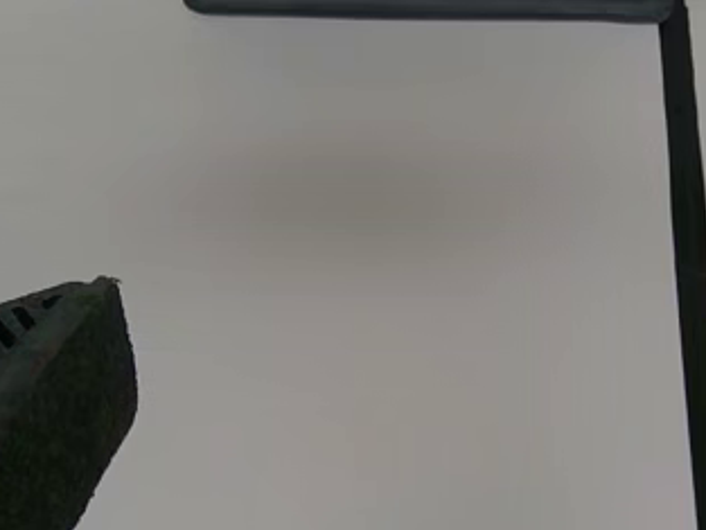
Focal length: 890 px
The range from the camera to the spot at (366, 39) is 53.7 centimetres.
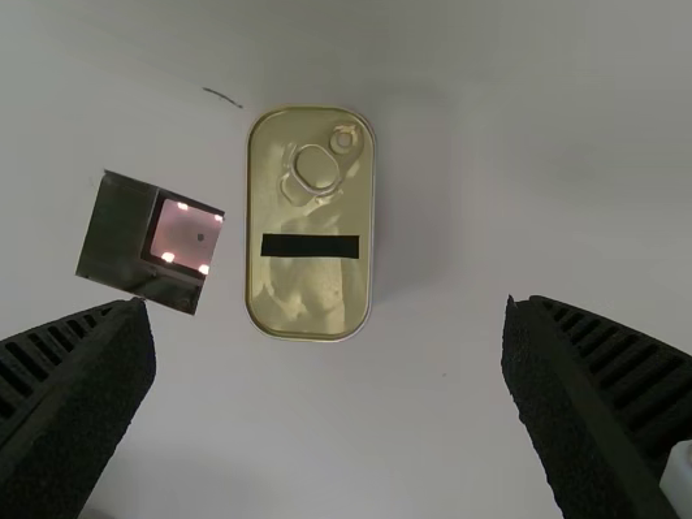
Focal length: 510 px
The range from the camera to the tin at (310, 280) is 22.1 centimetres.
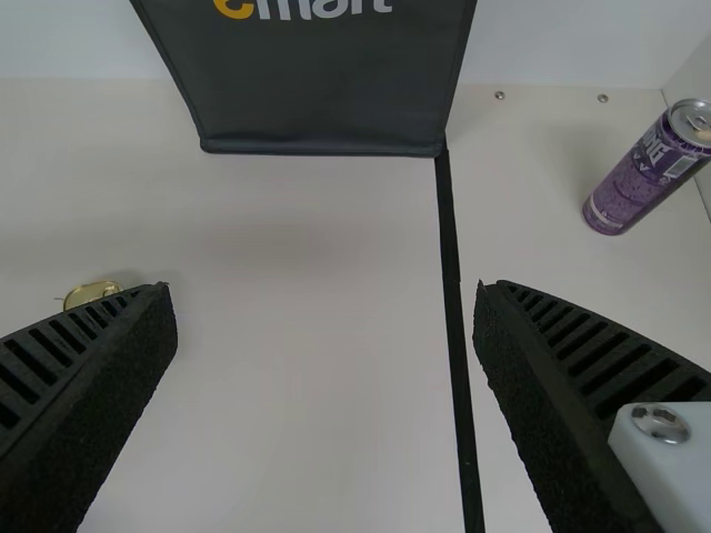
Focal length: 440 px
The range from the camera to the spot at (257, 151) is 53.6 centimetres.
